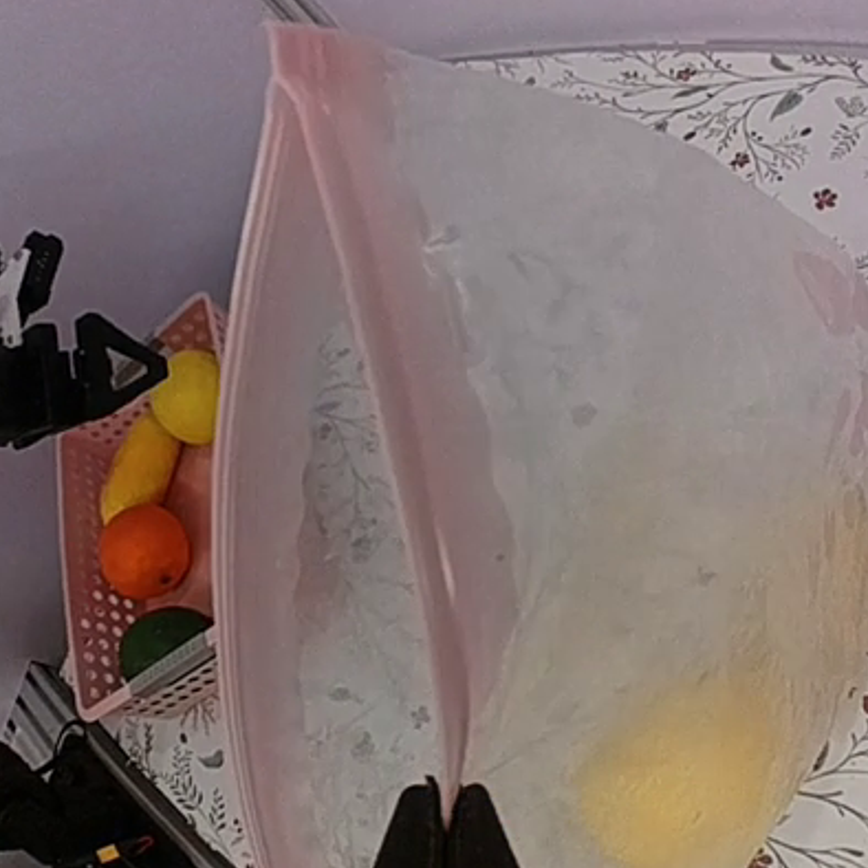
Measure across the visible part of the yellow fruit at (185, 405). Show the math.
True span ~ 7.4 cm
Edges: (185, 351), (185, 441)
Apparent span = 441 - 351 = 90 px
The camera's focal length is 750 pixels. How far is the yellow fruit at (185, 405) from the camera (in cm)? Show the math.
Depth = focal length * true span / apparent span = 750 * 7.4 / 90 = 61.7 cm
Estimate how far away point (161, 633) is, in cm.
49.9
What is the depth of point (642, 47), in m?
0.56
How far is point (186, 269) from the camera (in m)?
0.72
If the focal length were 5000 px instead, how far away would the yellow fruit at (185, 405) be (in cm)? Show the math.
Depth = focal length * true span / apparent span = 5000 * 7.4 / 90 = 411.1 cm
